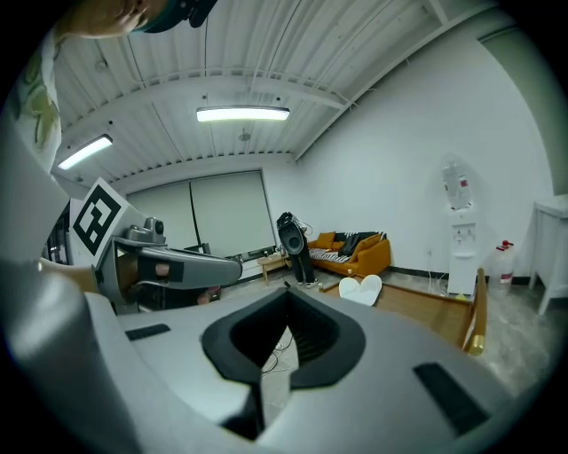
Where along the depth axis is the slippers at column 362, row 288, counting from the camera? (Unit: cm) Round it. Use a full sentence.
The slippers at column 362, row 288 has a depth from the camera of 59 cm.

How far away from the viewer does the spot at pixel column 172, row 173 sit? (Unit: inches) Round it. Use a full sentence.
In this image, the depth of the spot at pixel column 172, row 173 is roughly 91 in.

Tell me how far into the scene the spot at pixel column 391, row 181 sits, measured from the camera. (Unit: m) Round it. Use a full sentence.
The spot at pixel column 391, row 181 lies at roughly 1.52 m from the camera.

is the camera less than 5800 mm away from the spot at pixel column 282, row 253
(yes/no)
Yes.

